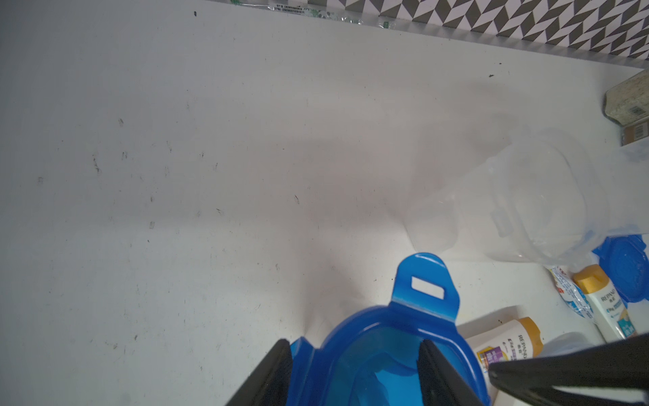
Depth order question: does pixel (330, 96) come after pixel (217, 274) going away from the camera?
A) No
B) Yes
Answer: B) Yes
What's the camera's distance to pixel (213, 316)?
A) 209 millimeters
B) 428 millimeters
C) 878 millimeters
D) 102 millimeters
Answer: A) 209 millimeters
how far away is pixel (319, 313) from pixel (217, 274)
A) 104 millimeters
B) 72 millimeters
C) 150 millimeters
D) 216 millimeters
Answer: A) 104 millimeters
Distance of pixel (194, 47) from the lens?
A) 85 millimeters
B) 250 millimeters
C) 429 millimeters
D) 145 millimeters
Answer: B) 250 millimeters
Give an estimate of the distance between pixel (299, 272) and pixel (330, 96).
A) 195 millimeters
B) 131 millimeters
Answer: A) 195 millimeters
